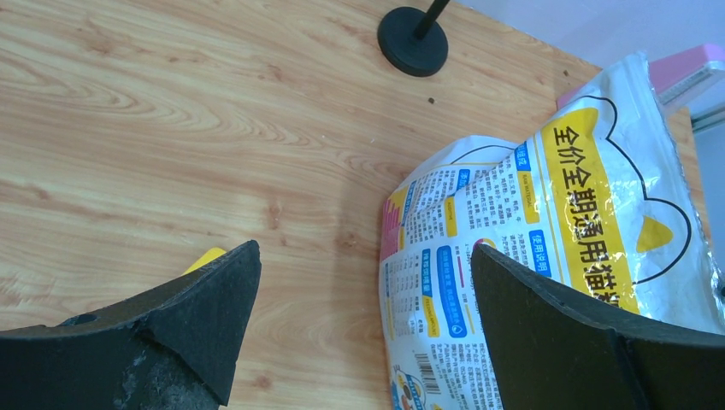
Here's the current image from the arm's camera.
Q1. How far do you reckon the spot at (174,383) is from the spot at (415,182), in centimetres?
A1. 29.1

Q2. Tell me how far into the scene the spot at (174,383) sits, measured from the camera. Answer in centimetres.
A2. 8.4

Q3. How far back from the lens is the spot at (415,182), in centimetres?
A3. 35.4

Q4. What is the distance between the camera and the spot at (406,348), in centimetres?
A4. 31.4

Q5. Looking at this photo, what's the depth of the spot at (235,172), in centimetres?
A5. 40.5

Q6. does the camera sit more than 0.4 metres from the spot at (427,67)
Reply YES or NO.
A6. YES

